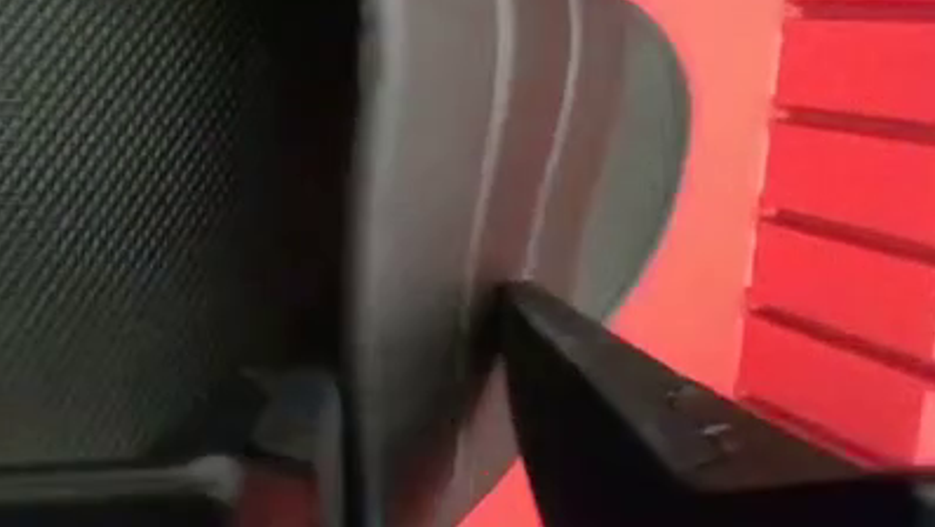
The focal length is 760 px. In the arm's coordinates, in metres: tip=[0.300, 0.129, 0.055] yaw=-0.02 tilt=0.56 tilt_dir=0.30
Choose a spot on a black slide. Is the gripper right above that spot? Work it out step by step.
Black slide: pixel (66, 151)
Spot straight below the gripper: (433, 304)
Error right in the picture ~ -0.043 m
Error up in the picture ~ 0.021 m
Picture right, in the arm's axes = (cos(yaw), sin(yaw)) = (cos(-0.02), sin(-0.02)) = (1.000, -0.020)
Picture up, in the arm's axes = (-sin(yaw), cos(yaw)) = (0.020, 1.000)
Move = error right * picture right + error up * picture up = -0.043 * (1.000, -0.020) + 0.021 * (0.020, 1.000) = (-0.043, 0.022) m
New position = tip + move = (0.300, 0.129) + (-0.043, 0.022) = (0.257, 0.151) m
Distance to move = sqrt((-0.043)**2 + 0.022**2) = 0.048 m
Lined up (within 0.02 m)? 0.048 >= 0.02, so no
